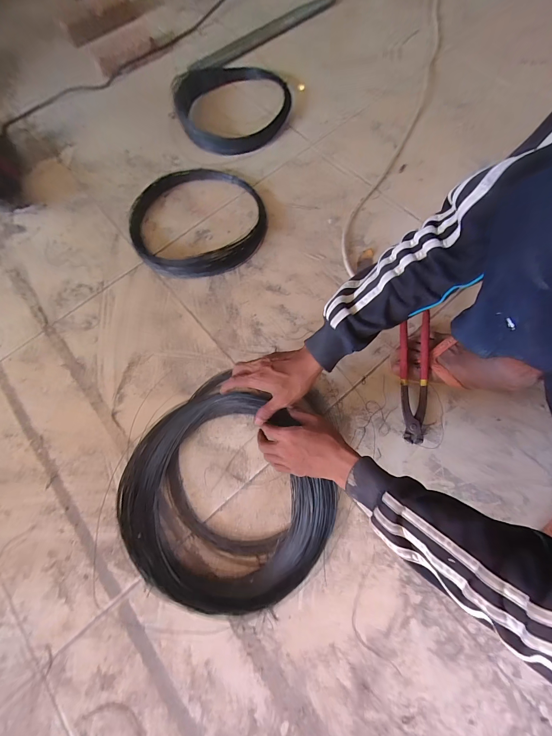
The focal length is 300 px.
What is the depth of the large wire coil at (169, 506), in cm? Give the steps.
Endpoints: (155, 423), (289, 593)
Real span: about 33.9 cm
Apparent span = sqrt((289 - 155)^2 + (593 - 423)^2) = 216 px
Distance from the camera = focal length * real span / apparent span = 300 * 33.9 / 216 = 47.1 cm
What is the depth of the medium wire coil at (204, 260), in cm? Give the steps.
Endpoints: (128, 223), (267, 223)
Real span: about 29.0 cm
Apparent span = 267 - 128 = 139 px
Distance from the camera = focal length * real span / apparent span = 300 * 29.0 / 139 = 62.6 cm
